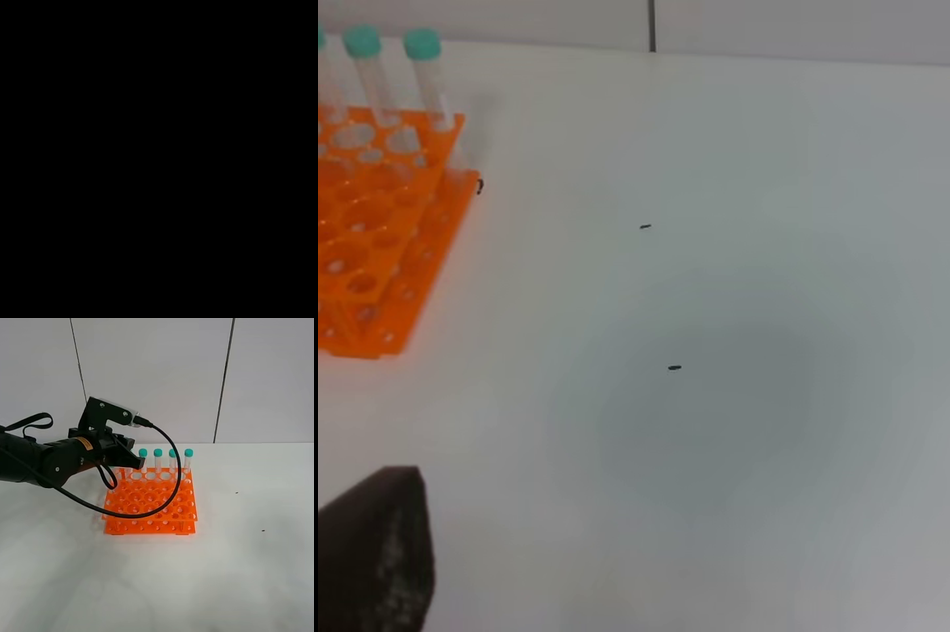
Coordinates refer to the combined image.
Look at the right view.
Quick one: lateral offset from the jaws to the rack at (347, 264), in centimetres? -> Left 20.2 cm.
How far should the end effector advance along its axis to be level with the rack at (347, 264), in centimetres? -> Roughly 33.2 cm.
